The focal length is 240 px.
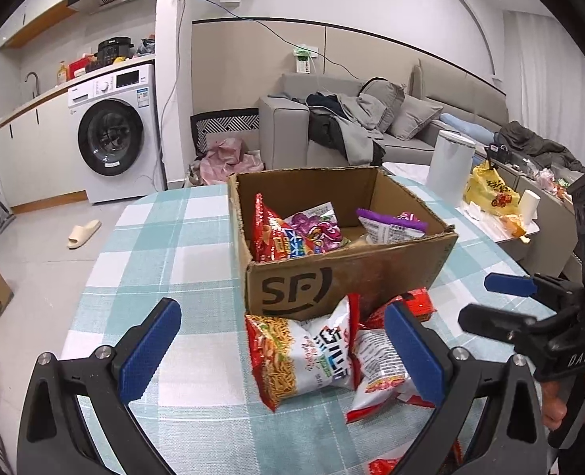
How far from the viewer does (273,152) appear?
1.273 metres

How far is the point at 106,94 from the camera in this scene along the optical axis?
95.9cm

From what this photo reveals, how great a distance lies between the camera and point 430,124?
1641mm

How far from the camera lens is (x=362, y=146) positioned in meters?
1.306

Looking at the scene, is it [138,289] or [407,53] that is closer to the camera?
[138,289]

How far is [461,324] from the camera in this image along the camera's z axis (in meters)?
0.116

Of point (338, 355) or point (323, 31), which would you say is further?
point (323, 31)

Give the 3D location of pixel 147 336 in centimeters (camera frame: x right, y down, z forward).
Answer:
(-5.3, 3.7, 7.3)

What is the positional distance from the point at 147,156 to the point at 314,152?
1.042 meters

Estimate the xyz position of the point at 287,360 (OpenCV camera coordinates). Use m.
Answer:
(-0.003, 0.091, 0.164)

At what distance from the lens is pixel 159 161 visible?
1.360 m

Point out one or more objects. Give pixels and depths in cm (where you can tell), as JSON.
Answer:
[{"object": "sofa", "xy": [408, 152], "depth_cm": 149.1}, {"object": "yellow bag", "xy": [491, 191]}, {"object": "open SF cardboard box", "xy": [301, 286], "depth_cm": 18.7}, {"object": "washing machine", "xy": [114, 136], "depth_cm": 118.7}, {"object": "white bin", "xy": [449, 167], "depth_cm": 67.0}]

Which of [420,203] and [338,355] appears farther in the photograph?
[420,203]

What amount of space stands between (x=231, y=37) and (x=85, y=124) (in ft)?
4.251

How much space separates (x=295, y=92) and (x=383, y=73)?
0.999 metres

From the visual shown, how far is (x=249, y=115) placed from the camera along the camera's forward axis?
1.866 metres

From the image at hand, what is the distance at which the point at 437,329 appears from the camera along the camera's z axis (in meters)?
0.223

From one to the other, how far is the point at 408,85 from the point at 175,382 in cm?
283.8
